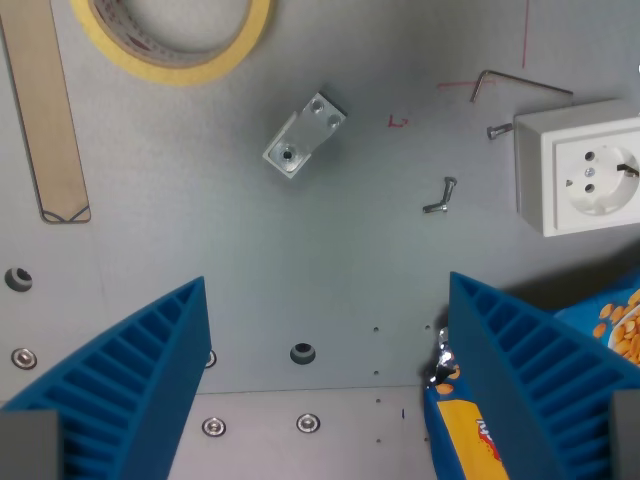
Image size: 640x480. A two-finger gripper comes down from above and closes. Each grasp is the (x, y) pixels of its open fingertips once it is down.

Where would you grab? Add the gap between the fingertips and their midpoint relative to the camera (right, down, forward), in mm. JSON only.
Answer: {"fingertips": [[275, 105], [332, 152]], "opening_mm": 44, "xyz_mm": [-11, -70, 360]}

